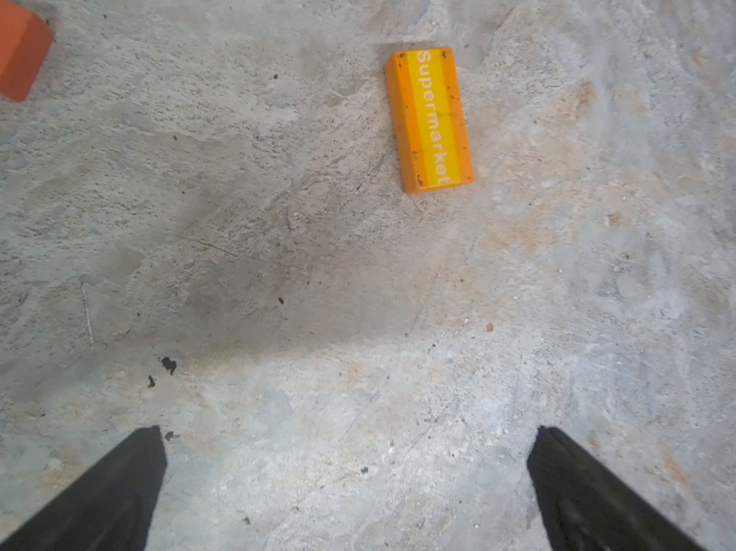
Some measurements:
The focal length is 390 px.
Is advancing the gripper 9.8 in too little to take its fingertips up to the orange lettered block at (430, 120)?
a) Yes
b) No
b) No
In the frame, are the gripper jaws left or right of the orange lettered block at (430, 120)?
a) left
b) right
a) left
